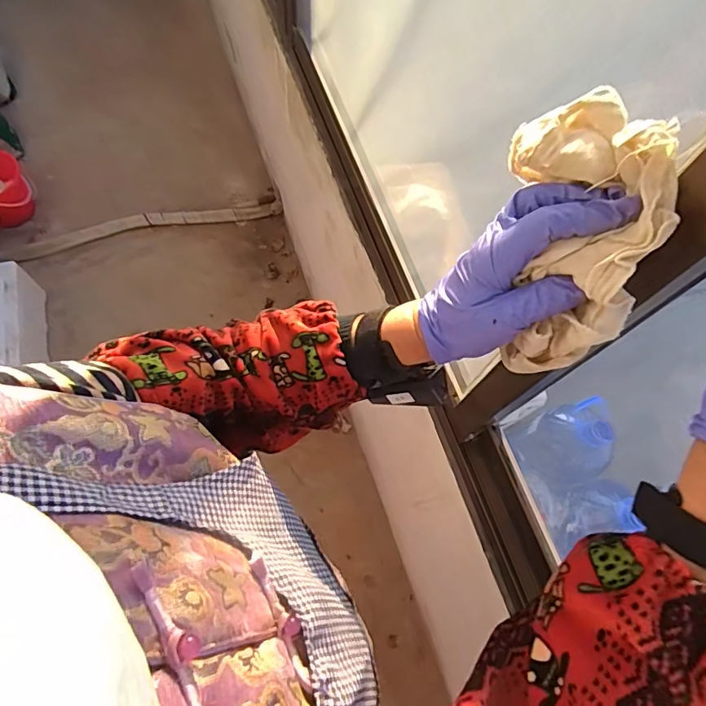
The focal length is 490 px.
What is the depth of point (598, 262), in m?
0.283
